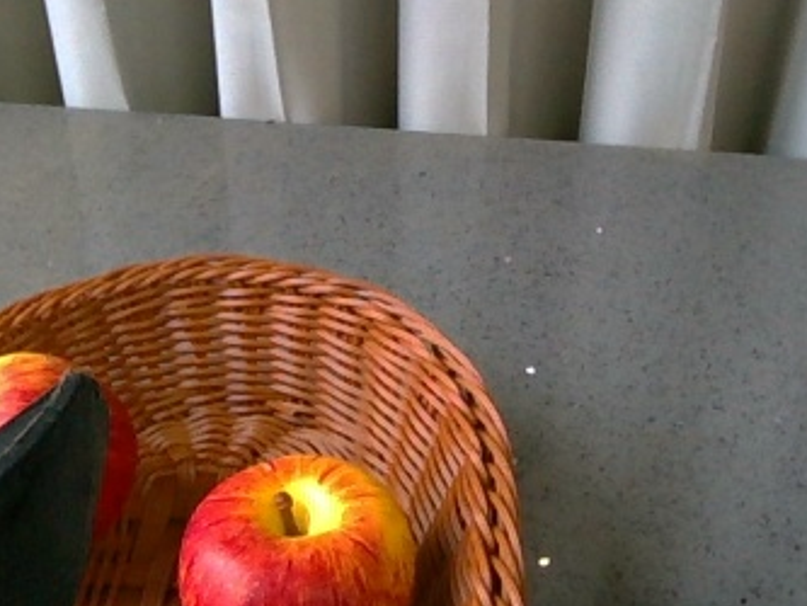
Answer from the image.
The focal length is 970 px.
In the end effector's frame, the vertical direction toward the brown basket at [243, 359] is down.
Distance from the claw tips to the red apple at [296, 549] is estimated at 199 millimetres.
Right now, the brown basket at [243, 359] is 342 millimetres from the gripper tips.
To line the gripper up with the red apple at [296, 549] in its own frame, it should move 39 millimetres left and 158 millimetres down.
